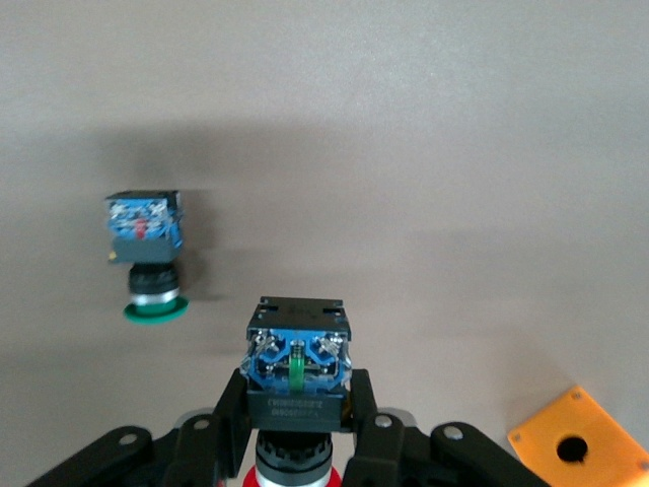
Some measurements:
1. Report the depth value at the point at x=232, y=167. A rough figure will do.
Approx. 24 cm
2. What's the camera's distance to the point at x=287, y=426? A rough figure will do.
Approx. 14 cm
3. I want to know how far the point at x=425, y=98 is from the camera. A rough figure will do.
Approx. 23 cm
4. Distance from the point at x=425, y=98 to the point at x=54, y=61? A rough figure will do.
Approx. 21 cm
